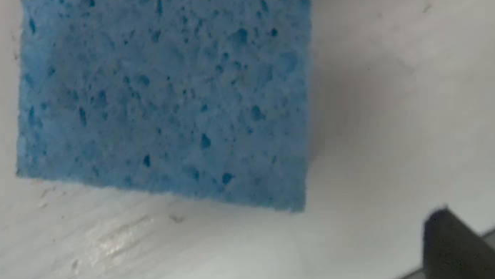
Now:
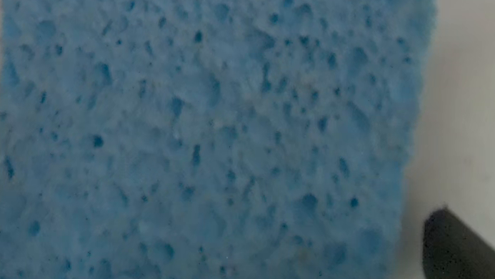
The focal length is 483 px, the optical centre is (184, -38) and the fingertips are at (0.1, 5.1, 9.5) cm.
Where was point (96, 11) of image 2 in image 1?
out of view
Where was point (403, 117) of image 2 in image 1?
out of view
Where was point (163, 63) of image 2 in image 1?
out of view
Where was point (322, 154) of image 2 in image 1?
out of view
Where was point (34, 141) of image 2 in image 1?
[48, 6]
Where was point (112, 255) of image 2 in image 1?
[106, 87]
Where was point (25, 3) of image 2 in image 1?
out of view
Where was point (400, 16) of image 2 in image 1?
out of view
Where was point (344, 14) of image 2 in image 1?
out of view
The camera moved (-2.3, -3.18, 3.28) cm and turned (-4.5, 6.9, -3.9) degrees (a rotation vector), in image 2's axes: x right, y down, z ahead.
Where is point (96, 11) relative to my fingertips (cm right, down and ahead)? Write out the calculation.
Same point in image 1: out of view, so can't triangulate
Depth: about 8.4 cm
Right of the camera = (x - centre x) * depth / focal length = (96 - 184) * 8.4 / 483 = -1.5 cm
Down from the camera = (y - centre y) * depth / focal length = (11 - (-38)) * 8.4 / 483 = 0.9 cm
From the fingertips = (right, down, depth) - fingertips = (-1.5, 0.9, 8.4) - (0.1, 5.1, 9.5) = (-1.6, -4.2, -1.1) cm
Between the fingers? no
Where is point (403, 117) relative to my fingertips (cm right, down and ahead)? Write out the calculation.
Same point in image 1: out of view, so can't triangulate
Depth: about 8.2 cm
Right of the camera = (x - centre x) * depth / focal length = (403 - 184) * 8.2 / 483 = 3.7 cm
Down from the camera = (y - centre y) * depth / focal length = (117 - (-38)) * 8.2 / 483 = 2.6 cm
From the fingertips = (right, down, depth) - fingertips = (3.7, 2.6, 8.2) - (0.1, 5.1, 9.5) = (3.6, -2.5, -1.3) cm
Between the fingers? no
